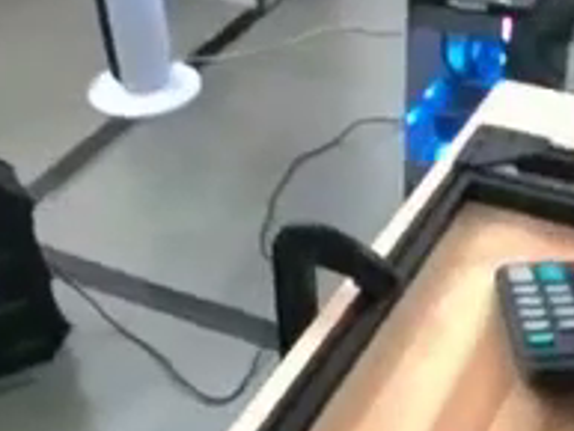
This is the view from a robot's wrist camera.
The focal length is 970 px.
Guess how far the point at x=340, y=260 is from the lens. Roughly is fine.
About 66 cm
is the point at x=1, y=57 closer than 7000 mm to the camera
Yep
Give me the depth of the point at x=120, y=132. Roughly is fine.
About 277 cm
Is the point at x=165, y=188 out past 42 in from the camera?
Yep
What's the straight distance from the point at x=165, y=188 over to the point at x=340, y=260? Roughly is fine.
About 190 cm
